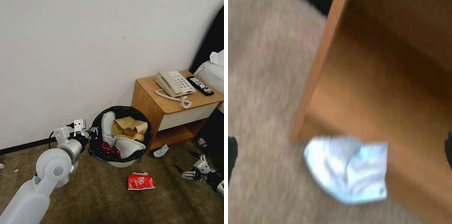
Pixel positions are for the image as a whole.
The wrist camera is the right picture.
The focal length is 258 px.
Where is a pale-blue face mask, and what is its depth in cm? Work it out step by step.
Pixel: (347, 170)
Opposite edges: (309, 170), (386, 170)
Span in pixels = 386 − 309 = 77 px
Actual span ≈ 12.0 cm
Depth = focal length × actual span / span in pixels = 258 × 12.0 / 77 = 40.2 cm
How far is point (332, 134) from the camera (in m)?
0.408
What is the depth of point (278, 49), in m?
0.534
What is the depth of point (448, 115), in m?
0.518
